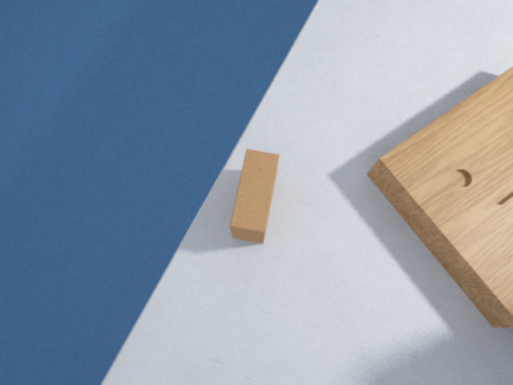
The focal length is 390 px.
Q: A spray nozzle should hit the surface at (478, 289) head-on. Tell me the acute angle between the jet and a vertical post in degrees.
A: Roughly 90 deg
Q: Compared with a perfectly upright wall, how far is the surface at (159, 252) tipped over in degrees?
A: Roughly 90 deg
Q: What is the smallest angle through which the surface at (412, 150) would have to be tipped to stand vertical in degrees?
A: Roughly 90 deg
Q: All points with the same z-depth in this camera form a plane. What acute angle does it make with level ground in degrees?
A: Roughly 17 deg
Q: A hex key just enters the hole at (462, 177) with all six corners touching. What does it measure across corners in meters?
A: Roughly 0.017 m
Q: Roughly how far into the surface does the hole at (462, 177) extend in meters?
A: Roughly 0.005 m
